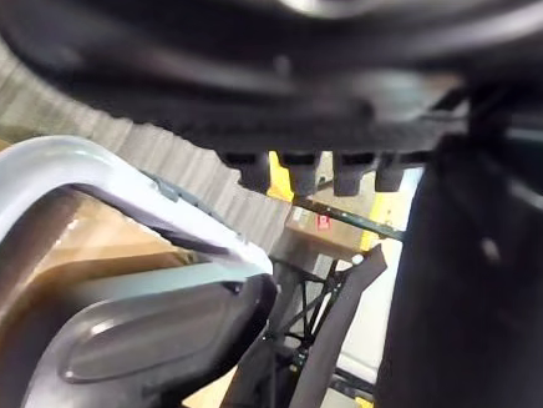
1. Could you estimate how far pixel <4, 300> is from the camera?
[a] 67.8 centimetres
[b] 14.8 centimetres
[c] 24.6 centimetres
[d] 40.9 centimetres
c
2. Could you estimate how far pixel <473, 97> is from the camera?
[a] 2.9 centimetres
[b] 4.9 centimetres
b
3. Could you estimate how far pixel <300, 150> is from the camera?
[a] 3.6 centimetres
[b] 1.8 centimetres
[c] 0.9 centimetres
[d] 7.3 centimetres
d
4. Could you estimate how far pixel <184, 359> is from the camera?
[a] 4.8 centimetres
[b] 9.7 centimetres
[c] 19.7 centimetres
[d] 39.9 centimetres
d
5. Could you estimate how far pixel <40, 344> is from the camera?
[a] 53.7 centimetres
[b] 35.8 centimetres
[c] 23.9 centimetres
c
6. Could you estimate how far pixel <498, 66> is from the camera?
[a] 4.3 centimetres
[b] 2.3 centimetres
a
